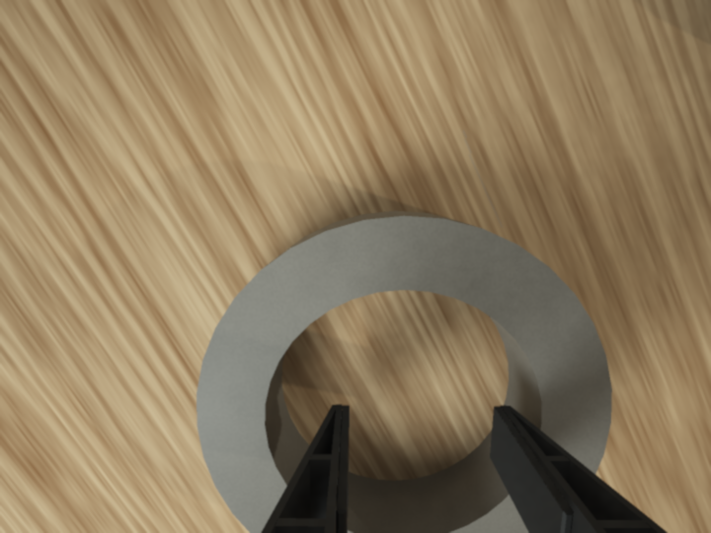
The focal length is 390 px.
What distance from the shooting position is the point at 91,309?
0.414ft

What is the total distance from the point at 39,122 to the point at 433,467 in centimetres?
16.7

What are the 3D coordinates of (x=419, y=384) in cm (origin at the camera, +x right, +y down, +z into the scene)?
(2.1, 4.0, 13.0)

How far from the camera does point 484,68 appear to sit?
0.11 meters

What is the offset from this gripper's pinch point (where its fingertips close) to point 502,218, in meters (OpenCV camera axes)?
(0.026, -0.063, 0.006)

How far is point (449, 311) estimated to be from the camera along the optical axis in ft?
0.41

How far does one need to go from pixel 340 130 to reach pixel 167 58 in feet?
0.17

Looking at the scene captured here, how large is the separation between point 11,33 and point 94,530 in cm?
16.7

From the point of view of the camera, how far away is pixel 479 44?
110mm

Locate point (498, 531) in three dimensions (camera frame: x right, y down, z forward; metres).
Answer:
(0.042, 0.077, 0.113)

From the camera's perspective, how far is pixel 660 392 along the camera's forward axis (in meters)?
0.13

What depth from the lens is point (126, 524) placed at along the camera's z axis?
0.14 m

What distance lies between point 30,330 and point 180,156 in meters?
0.08

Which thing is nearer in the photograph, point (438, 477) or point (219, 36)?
point (219, 36)

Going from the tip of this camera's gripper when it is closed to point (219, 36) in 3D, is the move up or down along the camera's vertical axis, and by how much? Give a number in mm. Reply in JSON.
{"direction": "up", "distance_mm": 114}

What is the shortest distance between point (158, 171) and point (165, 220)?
1.5 centimetres

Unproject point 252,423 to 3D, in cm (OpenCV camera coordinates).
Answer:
(-2.8, 4.3, 10.7)

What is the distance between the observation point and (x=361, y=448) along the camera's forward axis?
5.31 inches

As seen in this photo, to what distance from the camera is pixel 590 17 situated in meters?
0.11

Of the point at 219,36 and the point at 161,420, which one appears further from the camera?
the point at 161,420

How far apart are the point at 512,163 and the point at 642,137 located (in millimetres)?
38

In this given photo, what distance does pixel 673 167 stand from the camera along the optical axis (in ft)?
0.38

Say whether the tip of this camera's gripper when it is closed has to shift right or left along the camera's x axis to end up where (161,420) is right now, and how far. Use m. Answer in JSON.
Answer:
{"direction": "left", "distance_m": 0.086}

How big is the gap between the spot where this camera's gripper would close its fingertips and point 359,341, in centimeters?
3.3
